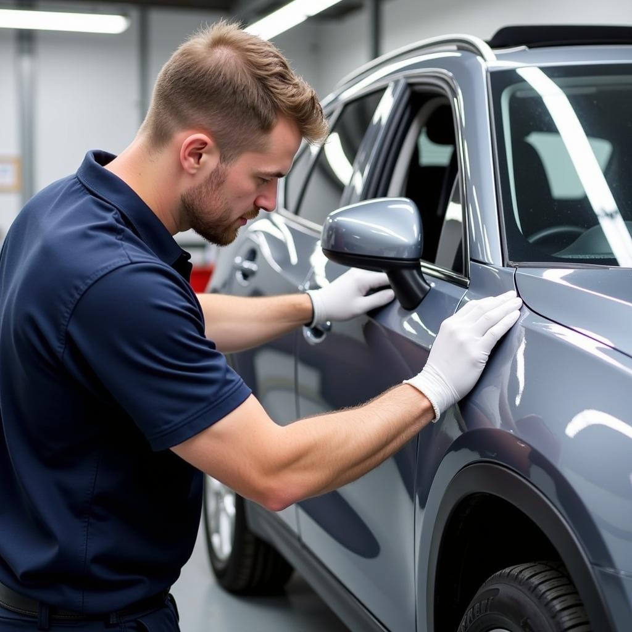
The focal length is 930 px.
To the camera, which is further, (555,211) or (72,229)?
(555,211)

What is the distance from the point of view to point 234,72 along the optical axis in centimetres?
155

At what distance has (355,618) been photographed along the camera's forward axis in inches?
82.7

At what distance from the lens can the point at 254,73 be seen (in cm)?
156

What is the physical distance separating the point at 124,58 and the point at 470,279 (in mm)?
14112

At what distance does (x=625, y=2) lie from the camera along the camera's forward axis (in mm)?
6641

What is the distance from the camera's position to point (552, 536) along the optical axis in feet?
4.19

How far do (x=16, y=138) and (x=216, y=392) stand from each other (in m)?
14.0

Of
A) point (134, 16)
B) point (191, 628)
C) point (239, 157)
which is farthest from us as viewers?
point (134, 16)

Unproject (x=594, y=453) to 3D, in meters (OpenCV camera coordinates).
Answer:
(0.36, 0.18, 1.21)

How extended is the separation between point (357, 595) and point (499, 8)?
7817 millimetres

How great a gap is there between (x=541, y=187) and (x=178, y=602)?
6.79ft

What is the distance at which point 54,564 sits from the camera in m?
1.49

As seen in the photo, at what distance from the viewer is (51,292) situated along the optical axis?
138cm

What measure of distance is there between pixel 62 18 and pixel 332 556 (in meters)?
12.1

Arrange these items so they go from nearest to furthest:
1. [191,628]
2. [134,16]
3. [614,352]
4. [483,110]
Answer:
[614,352] → [483,110] → [191,628] → [134,16]

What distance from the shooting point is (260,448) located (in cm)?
144

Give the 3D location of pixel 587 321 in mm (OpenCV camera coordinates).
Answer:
(400, 9, 1365)

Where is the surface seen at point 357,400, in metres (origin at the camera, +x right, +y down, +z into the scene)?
(0.09, 0.18, 2.00)

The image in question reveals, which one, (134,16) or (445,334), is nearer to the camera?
(445,334)

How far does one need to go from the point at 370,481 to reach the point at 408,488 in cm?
20

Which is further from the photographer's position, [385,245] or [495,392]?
[385,245]

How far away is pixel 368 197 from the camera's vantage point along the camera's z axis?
2434 mm
